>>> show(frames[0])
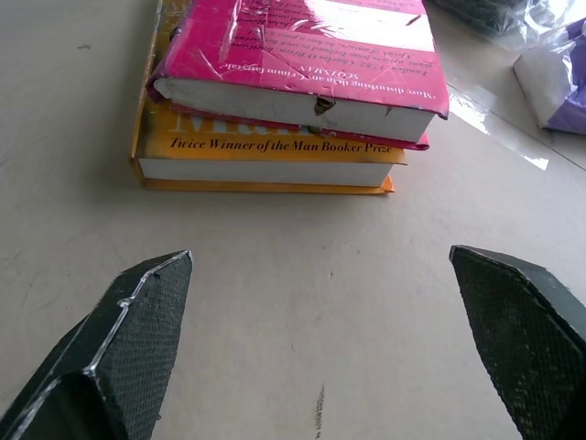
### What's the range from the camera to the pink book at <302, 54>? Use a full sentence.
Seen from the camera, the pink book at <302, 54> lies at a depth of 7.3 in.

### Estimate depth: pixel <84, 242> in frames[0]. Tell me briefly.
Pixel <84, 242> in frames[0] sits 6.6 in from the camera.

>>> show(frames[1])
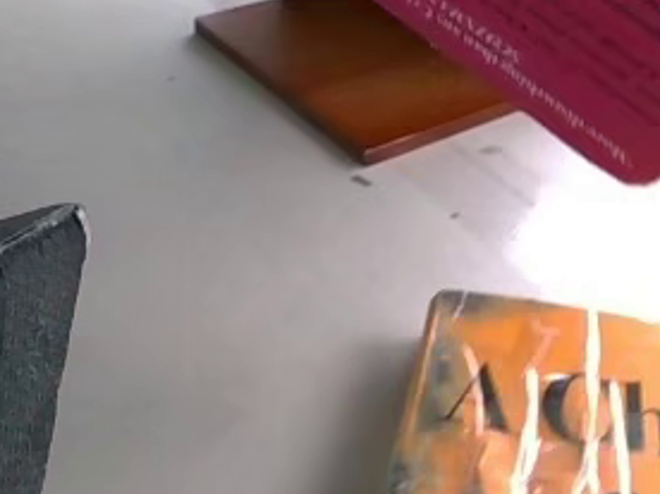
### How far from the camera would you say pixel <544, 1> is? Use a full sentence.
In this image, the depth of pixel <544, 1> is roughly 10.3 in.

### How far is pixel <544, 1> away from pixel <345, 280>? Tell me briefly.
From pixel <544, 1> to pixel <345, 280> it is 5.3 in.

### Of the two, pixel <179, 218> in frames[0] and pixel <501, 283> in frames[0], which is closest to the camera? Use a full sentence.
Of pixel <179, 218> in frames[0] and pixel <501, 283> in frames[0], the camera is closer to pixel <501, 283> in frames[0].

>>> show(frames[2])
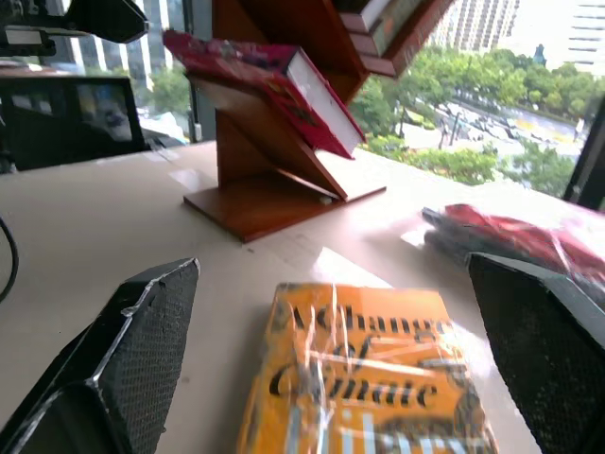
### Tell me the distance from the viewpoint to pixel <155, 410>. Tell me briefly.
Along the camera's viewing axis, pixel <155, 410> is 2.8 in out.

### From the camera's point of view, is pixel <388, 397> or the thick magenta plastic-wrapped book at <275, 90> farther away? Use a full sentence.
Of the thick magenta plastic-wrapped book at <275, 90> and pixel <388, 397>, the one sitting further away is the thick magenta plastic-wrapped book at <275, 90>.

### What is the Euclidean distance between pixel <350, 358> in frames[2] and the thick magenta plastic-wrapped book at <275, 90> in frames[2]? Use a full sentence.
As the crow flies, pixel <350, 358> in frames[2] to the thick magenta plastic-wrapped book at <275, 90> in frames[2] is 9.8 in.

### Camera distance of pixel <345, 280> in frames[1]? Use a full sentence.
The distance from the camera to pixel <345, 280> in frames[1] is 13.8 in.

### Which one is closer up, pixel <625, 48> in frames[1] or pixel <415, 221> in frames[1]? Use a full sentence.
Of pixel <625, 48> in frames[1] and pixel <415, 221> in frames[1], the one in front from the camera's view is pixel <625, 48> in frames[1].

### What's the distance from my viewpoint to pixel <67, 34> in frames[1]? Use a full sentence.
As far as I can tell, pixel <67, 34> in frames[1] is 19.2 in from the camera.

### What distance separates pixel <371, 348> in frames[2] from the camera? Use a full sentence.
Pixel <371, 348> in frames[2] appears at a camera distance of 10.0 in.

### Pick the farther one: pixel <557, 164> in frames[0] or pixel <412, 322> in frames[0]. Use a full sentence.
When pixel <557, 164> in frames[0] and pixel <412, 322> in frames[0] are compared by camera distance, the farther is pixel <557, 164> in frames[0].

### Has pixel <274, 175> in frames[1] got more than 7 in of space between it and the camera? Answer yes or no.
yes

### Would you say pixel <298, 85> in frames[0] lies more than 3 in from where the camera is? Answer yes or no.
yes

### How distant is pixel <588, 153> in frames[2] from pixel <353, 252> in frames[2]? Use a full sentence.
Pixel <588, 153> in frames[2] lies at a distance from pixel <353, 252> in frames[2] of about 19.0 in.

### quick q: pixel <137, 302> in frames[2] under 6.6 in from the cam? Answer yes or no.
yes

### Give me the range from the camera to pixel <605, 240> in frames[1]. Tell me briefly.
The scene depth at pixel <605, 240> in frames[1] is 15.0 in.

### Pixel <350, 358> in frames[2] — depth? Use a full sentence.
The distance from the camera to pixel <350, 358> in frames[2] is 9.7 in.

